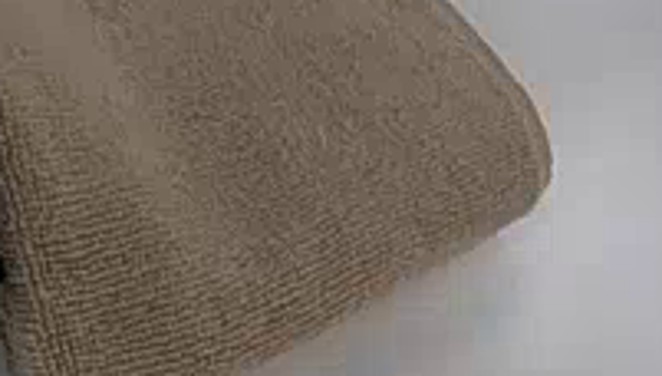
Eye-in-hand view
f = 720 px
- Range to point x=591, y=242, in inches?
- Roughly 11.0 inches
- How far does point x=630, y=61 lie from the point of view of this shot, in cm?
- Roughly 33.2 centimetres
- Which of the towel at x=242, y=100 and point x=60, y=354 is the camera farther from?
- The towel at x=242, y=100
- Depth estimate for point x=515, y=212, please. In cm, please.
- Roughly 26.4 centimetres
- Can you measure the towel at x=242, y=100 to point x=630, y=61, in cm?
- Roughly 18.8 centimetres
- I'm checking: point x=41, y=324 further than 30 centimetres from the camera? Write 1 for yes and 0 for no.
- 0
